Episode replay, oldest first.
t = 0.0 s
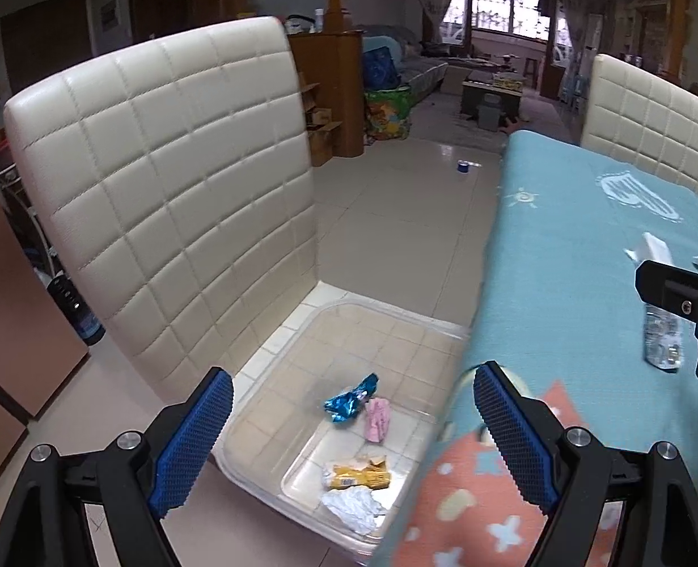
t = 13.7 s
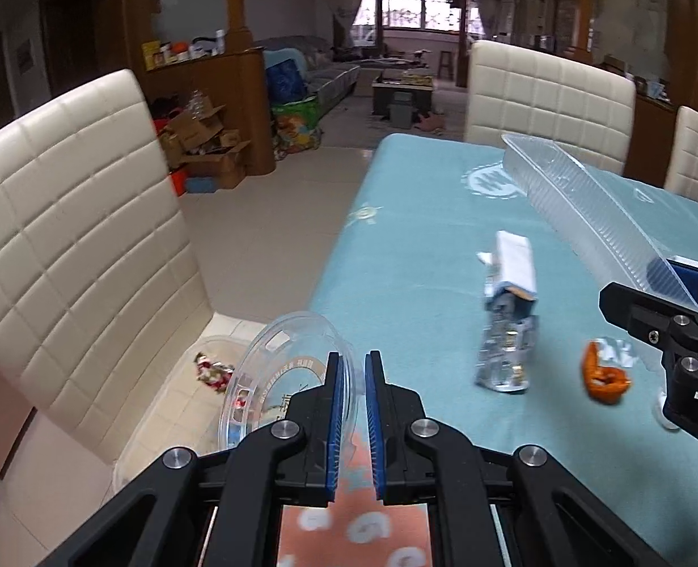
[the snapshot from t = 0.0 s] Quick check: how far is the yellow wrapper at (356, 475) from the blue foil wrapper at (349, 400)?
roughly 113 millimeters
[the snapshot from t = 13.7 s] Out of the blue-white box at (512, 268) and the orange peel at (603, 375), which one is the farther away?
the blue-white box
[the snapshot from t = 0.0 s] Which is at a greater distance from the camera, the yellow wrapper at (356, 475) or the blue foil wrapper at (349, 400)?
the blue foil wrapper
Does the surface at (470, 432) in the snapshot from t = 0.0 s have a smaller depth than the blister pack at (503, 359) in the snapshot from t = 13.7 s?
yes
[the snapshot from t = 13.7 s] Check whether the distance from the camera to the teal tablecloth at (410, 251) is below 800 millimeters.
yes
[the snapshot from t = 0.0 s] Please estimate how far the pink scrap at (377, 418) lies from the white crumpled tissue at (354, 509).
roughly 137 millimeters
